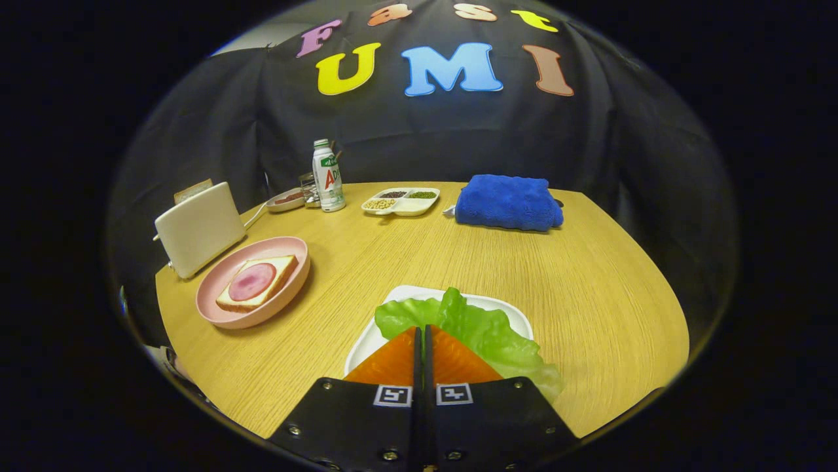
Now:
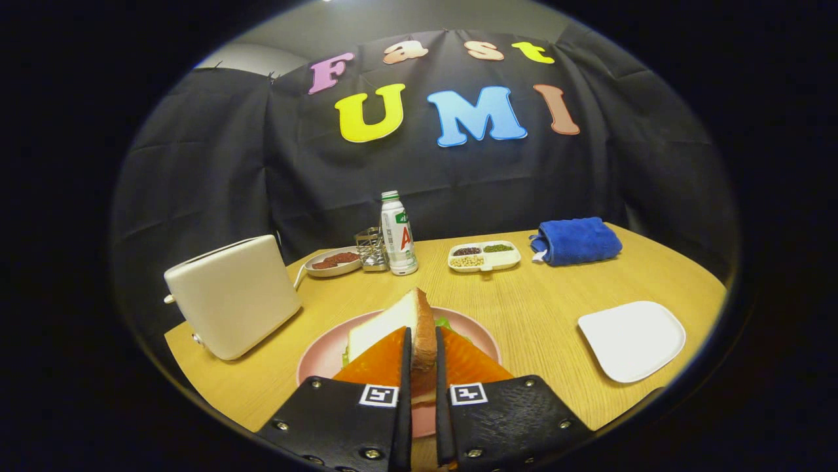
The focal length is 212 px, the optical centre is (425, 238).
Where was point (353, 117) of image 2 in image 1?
[330, 73]
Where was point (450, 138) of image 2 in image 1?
[417, 88]
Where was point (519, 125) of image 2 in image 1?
[495, 79]
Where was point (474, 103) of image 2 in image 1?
[448, 57]
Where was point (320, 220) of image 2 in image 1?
[298, 162]
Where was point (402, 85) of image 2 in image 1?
[378, 43]
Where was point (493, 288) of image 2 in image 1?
[377, 233]
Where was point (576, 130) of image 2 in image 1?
[569, 92]
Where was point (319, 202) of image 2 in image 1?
[297, 147]
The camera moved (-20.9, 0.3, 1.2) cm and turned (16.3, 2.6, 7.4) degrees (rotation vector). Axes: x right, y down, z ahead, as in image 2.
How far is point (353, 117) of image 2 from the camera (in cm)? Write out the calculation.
Same point in image 1: (330, 73)
Lens distortion: too large to triangulate
Depth ~ 66.7 cm
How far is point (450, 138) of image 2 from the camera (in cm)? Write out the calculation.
Same point in image 1: (417, 88)
Lens distortion: too large to triangulate
Depth ~ 65.9 cm
